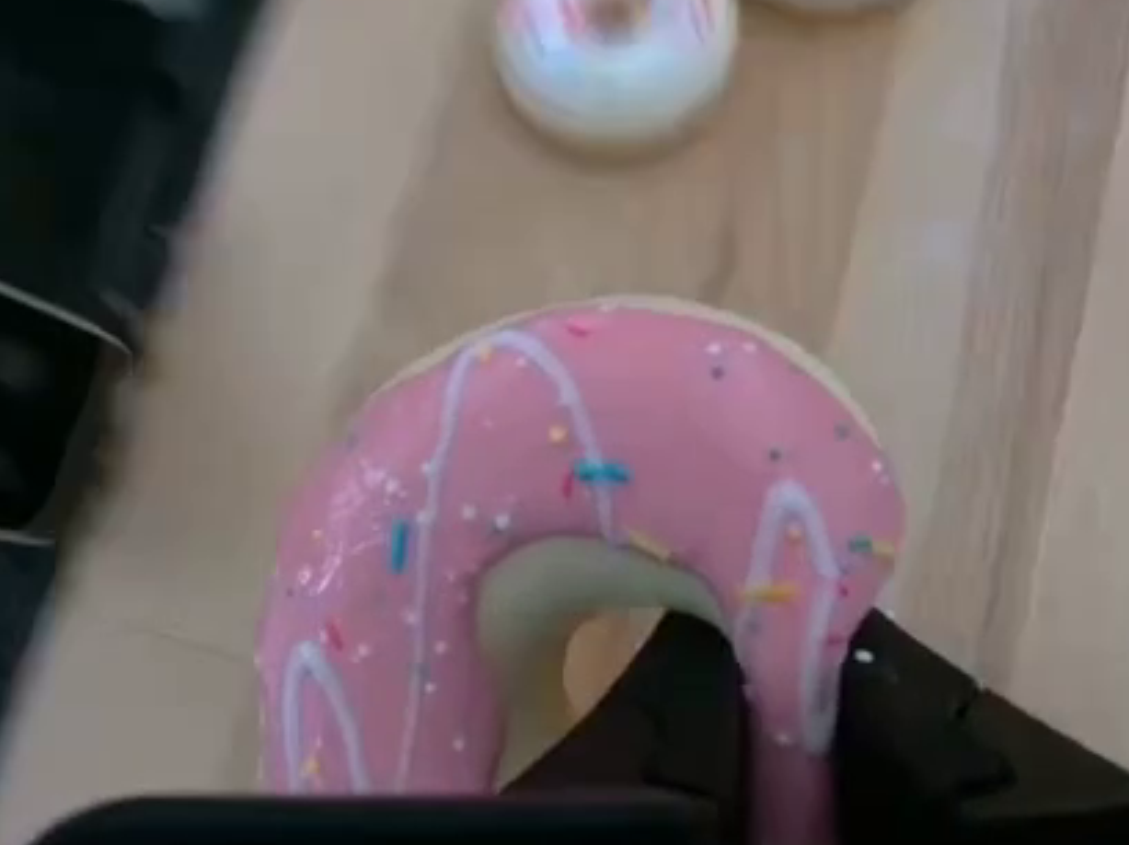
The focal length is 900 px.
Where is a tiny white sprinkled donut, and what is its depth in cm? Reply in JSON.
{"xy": [614, 23], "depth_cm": 16.7}
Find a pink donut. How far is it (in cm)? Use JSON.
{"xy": [622, 451], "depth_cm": 8.7}
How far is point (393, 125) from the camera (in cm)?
18.2
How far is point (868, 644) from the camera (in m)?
0.081
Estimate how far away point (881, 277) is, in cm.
17.0
